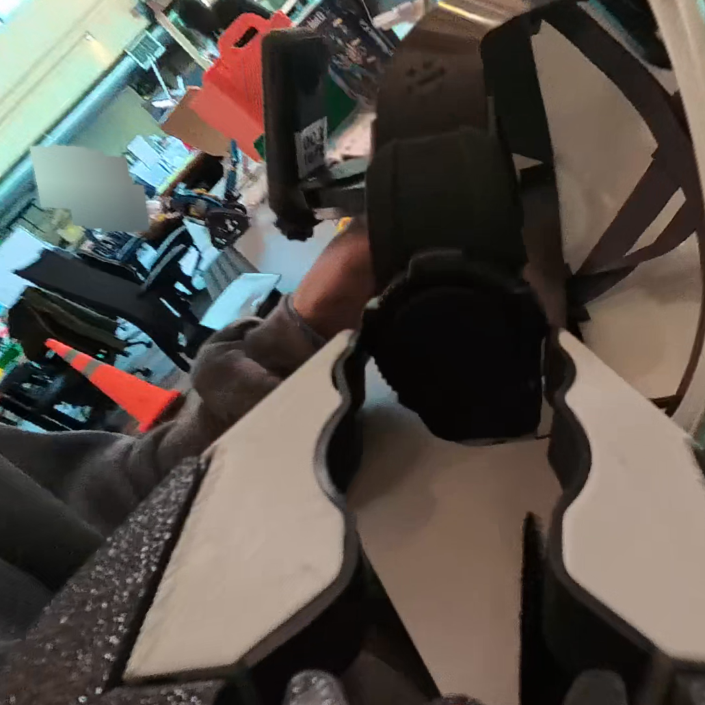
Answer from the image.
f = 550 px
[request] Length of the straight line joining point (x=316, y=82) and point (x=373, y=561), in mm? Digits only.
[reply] 302
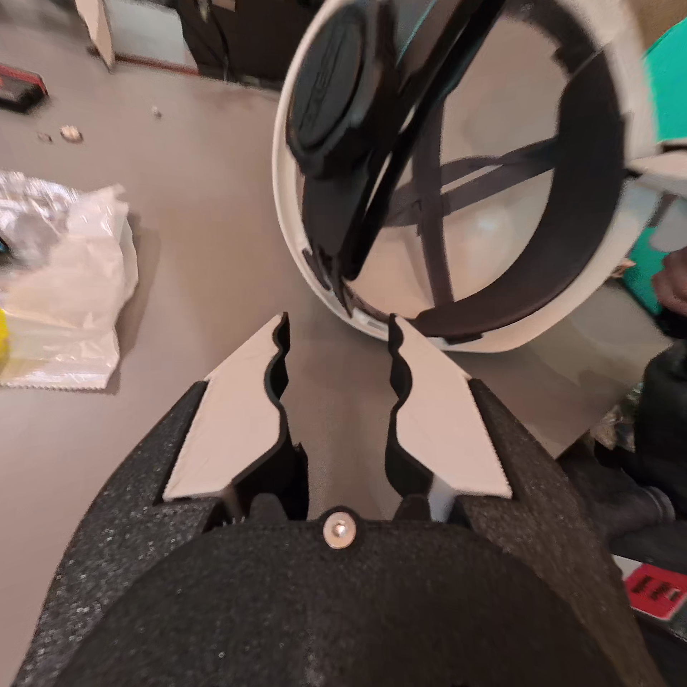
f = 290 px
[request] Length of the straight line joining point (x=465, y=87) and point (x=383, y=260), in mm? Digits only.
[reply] 125
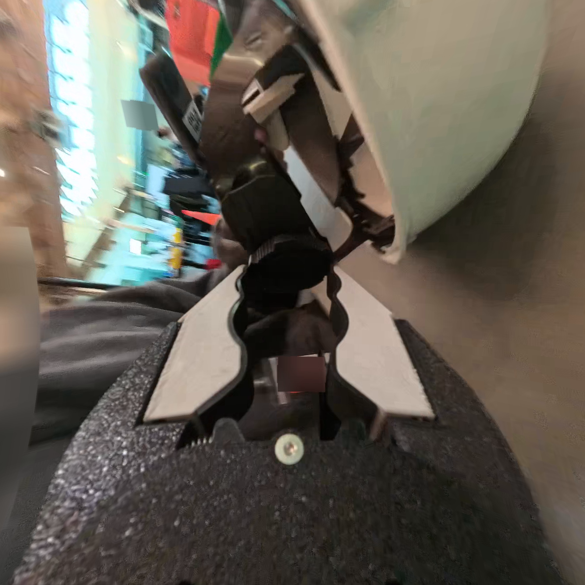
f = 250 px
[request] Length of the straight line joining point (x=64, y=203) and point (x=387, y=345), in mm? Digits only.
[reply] 6834
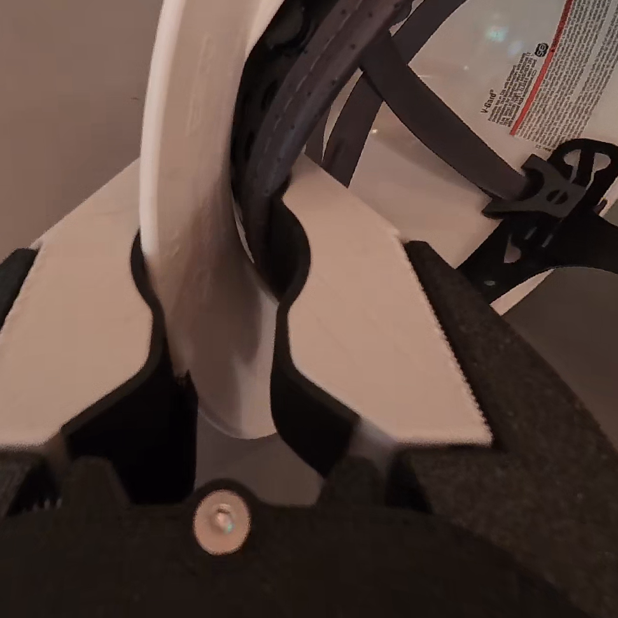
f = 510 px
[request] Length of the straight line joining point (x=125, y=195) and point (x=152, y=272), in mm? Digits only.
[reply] 21
